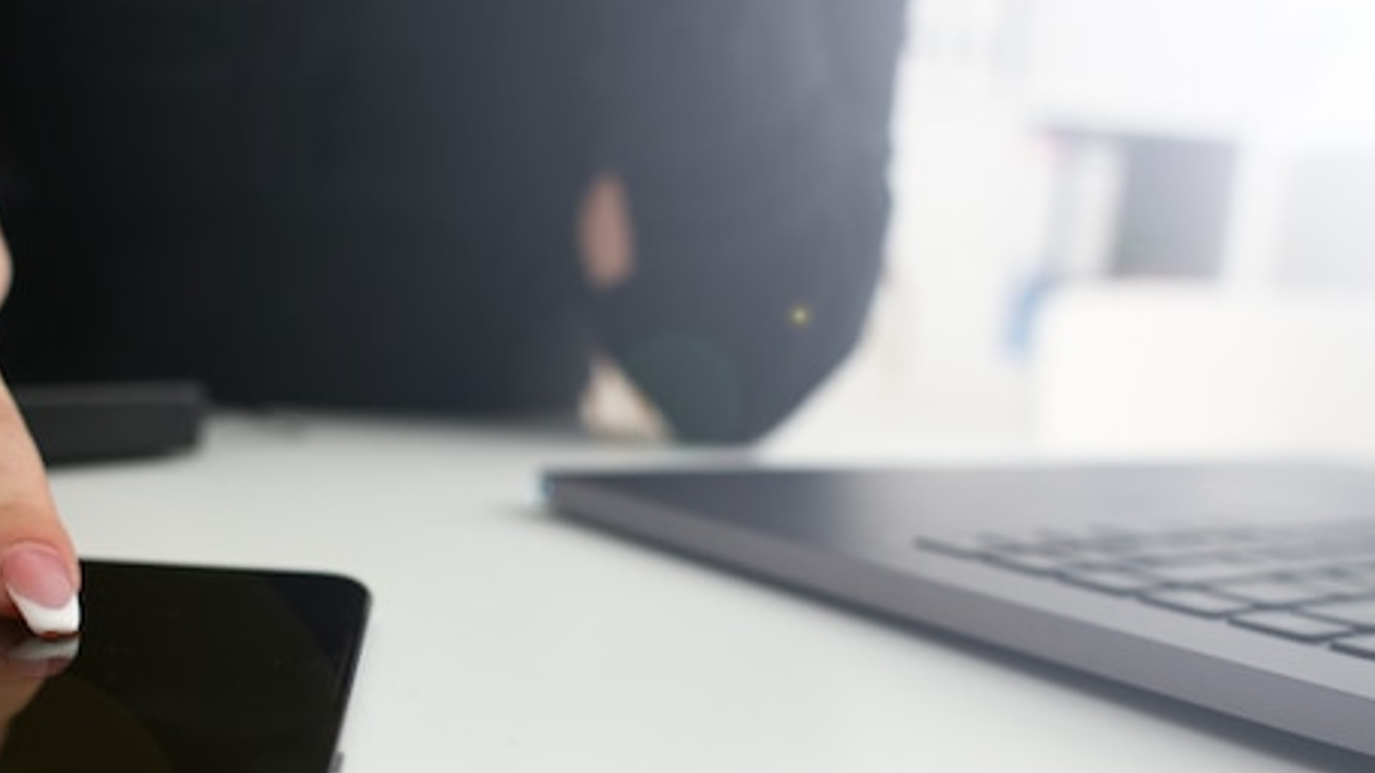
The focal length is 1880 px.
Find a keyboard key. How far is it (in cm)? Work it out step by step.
Location: (1276, 590)
Edges: (1216, 590), (1331, 593)
Span in pixels = sqrt((1331 - 1216)^2 + (593 - 590)^2) = 115 px
Real span: about 1.6 cm
Distance = focal length * real span / span in pixels = 1880 * 1.6 / 115 = 26.2 cm
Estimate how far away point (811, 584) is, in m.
0.29
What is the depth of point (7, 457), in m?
0.24
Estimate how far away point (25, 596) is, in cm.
21.6
